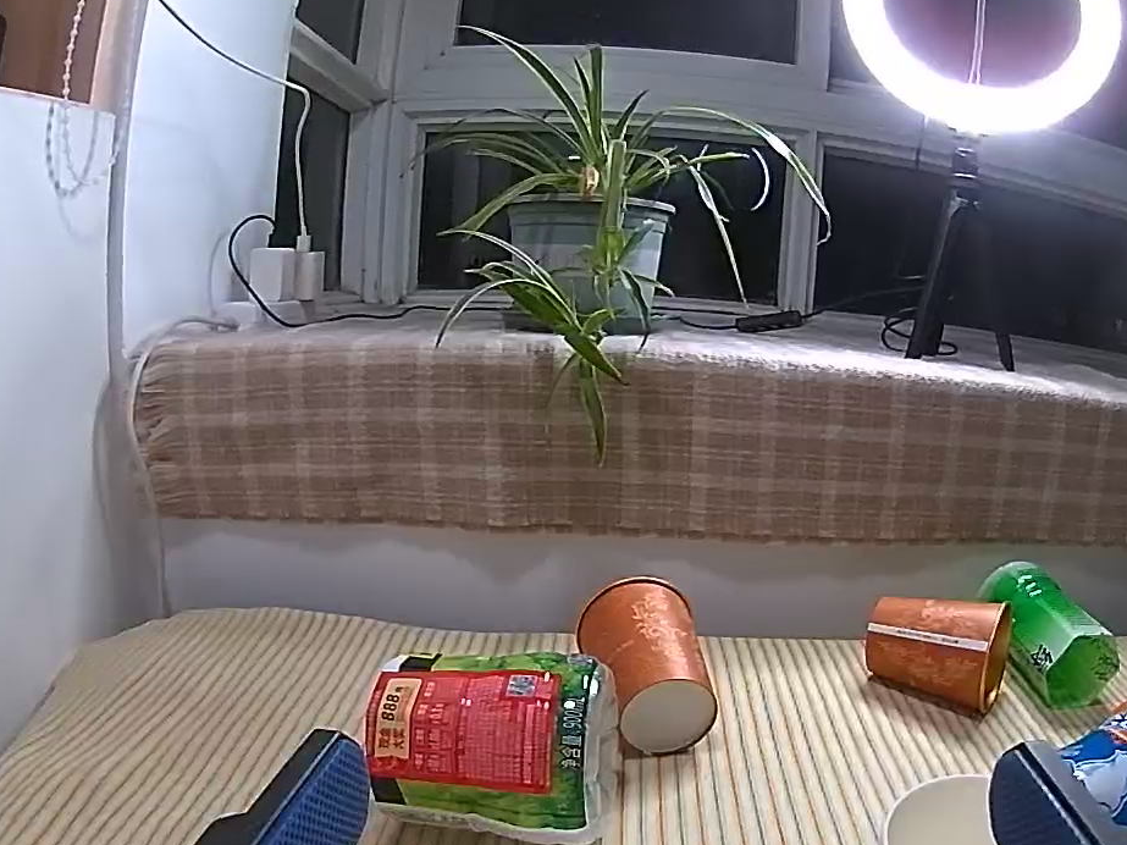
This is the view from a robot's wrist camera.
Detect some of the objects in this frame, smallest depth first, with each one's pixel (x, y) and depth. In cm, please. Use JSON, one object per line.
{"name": "orange paper cup", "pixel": [642, 629], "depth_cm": 40.2}
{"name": "orange paper cup", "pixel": [955, 652], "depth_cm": 43.0}
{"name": "potted spider plant", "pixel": [579, 231], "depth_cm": 58.7}

